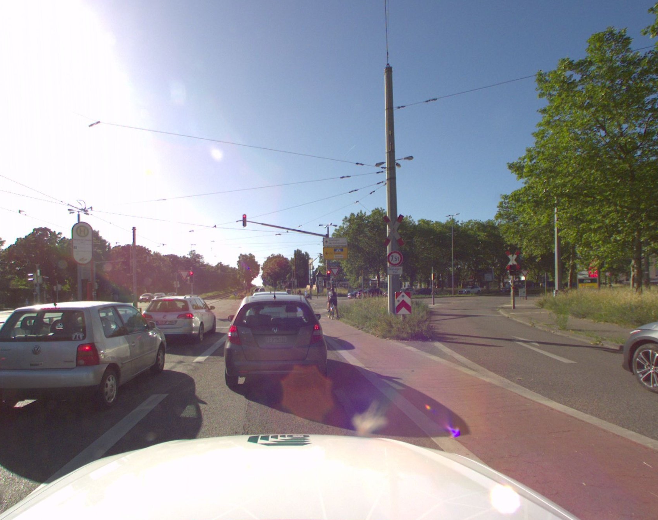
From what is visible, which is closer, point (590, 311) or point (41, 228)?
point (590, 311)

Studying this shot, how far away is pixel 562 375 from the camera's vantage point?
23.9 feet

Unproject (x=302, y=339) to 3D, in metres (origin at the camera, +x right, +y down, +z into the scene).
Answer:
(-0.45, 1.21, 5.79)

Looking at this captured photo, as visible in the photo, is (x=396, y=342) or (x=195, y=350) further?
(x=396, y=342)

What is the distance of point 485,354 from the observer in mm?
9582

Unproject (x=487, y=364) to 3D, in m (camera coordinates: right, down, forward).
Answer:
(3.24, 2.19, 8.40)

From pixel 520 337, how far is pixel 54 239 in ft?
240

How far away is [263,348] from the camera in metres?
5.63

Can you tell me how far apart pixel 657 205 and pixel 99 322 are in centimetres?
2492

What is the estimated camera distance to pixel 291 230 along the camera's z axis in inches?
1142

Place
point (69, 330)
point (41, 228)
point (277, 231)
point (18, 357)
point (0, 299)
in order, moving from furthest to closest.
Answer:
1. point (41, 228)
2. point (0, 299)
3. point (277, 231)
4. point (69, 330)
5. point (18, 357)

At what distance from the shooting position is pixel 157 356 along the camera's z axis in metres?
6.64

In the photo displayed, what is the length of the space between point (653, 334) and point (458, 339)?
20.7 ft

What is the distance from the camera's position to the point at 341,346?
10692 mm

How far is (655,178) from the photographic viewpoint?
22.5 meters

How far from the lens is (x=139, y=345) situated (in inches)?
224

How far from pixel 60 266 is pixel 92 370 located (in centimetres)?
6654

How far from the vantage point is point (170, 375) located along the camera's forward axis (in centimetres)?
657

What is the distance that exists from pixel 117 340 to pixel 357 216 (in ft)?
257

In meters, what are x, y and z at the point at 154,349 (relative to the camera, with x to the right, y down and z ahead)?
(-3.20, 1.59, 6.37)

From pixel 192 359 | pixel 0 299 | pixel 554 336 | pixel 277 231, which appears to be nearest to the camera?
pixel 192 359

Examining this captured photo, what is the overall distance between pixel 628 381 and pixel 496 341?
5.02 meters

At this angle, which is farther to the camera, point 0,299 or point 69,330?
point 0,299
